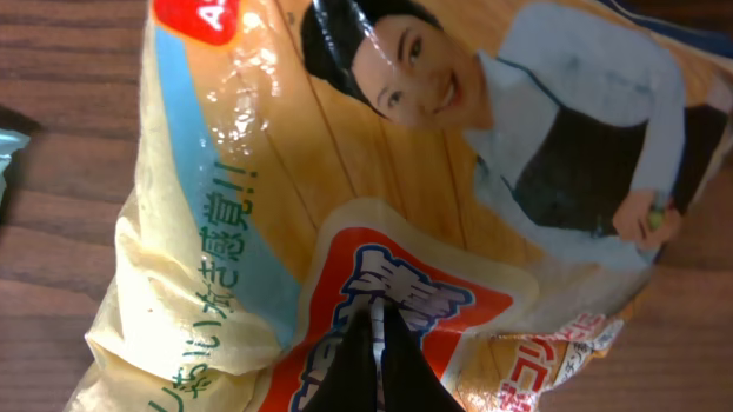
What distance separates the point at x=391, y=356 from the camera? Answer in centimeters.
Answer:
About 7.1cm.
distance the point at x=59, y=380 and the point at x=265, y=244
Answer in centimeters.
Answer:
approx 10.6cm
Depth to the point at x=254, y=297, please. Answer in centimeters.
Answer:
Roughly 7.9cm.
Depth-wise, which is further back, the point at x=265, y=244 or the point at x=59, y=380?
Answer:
The point at x=59, y=380, I'd say.
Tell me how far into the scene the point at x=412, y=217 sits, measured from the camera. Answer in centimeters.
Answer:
Depth: 7.6cm.
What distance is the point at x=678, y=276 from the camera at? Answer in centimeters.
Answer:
The depth is 10.9cm.
